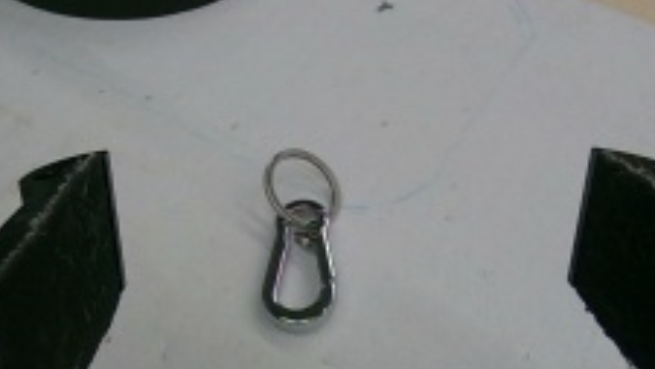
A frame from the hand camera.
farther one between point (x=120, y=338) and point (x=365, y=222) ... Point (x=365, y=222)
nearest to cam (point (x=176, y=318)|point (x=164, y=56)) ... Point (x=176, y=318)
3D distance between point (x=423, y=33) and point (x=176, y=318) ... 0.184 m
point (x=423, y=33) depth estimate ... 0.302 m
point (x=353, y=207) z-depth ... 0.223 m
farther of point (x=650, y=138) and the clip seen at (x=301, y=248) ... Point (x=650, y=138)
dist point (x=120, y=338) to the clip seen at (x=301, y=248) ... 0.064 m
